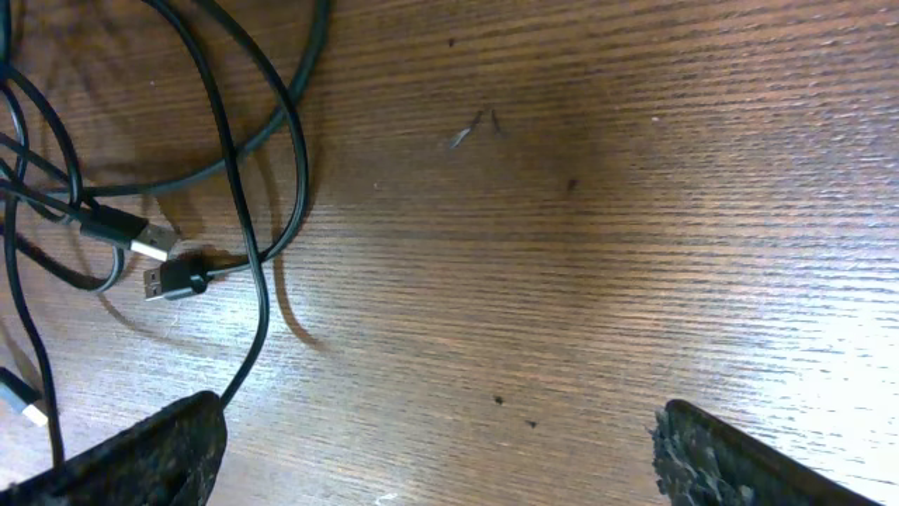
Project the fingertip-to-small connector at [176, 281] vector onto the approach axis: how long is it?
0.083 m

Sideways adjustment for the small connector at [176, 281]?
Left 0.105 m

